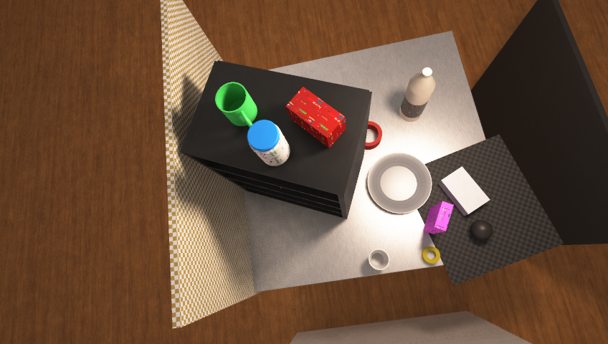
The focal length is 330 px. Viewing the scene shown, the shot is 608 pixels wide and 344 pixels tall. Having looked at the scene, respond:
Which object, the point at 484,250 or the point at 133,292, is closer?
the point at 484,250

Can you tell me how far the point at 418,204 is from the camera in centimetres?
122.8

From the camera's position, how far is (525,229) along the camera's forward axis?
3.850 feet

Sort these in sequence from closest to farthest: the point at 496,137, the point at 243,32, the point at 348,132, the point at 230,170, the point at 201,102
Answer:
the point at 348,132, the point at 201,102, the point at 230,170, the point at 496,137, the point at 243,32

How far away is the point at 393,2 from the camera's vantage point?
8.108 feet

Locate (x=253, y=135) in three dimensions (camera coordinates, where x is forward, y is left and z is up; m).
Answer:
(0.675, 0.105, 0.075)

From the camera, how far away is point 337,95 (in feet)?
2.637

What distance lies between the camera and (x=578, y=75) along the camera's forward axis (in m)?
1.171

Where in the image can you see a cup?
(378, 259)

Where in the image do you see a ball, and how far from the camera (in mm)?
(481, 230), 1128 mm

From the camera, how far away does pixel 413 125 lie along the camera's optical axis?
52.21 inches

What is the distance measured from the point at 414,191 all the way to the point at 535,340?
135.9 centimetres

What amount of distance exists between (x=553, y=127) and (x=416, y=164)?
2.043 feet

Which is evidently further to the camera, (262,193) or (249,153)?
(262,193)

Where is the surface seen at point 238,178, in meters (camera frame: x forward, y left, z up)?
(1.074, 0.217, -0.023)

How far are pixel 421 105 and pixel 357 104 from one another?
19.85 inches

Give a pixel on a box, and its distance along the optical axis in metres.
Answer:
[438,218], 1.060 metres

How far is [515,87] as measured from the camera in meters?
1.567

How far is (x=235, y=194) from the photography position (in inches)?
48.86

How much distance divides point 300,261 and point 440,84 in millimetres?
922
